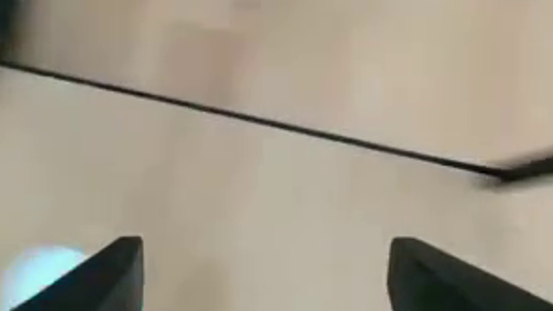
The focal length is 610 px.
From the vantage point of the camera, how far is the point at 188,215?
0.709ft

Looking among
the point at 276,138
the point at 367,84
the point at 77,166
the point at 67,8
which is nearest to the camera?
the point at 77,166

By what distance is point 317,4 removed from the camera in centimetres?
29.1

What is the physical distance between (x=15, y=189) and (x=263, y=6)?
14.3 cm

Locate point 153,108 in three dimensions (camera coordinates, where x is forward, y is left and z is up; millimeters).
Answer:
(218, 45, 17)

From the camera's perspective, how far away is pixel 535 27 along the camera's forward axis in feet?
1.050

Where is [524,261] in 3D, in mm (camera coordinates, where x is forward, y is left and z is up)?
(299, -115, -50)

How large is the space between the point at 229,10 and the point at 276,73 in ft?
0.119

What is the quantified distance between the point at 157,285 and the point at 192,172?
43 millimetres

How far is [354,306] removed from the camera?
227 mm

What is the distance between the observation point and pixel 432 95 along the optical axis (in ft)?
0.984

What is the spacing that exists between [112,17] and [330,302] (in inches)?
6.04

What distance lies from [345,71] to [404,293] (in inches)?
7.96

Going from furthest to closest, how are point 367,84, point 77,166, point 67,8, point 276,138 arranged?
point 367,84, point 67,8, point 276,138, point 77,166

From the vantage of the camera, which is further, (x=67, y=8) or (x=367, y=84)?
(x=367, y=84)

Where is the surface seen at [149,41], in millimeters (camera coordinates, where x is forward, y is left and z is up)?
(268, 57, 51)

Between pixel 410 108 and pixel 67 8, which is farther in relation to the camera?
pixel 410 108

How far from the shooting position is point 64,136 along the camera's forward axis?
8.19 inches

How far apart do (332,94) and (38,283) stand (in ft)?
0.582

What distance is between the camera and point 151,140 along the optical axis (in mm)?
216

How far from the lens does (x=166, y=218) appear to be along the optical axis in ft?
0.701

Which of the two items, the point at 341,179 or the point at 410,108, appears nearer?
the point at 341,179

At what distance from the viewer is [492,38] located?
0.313m
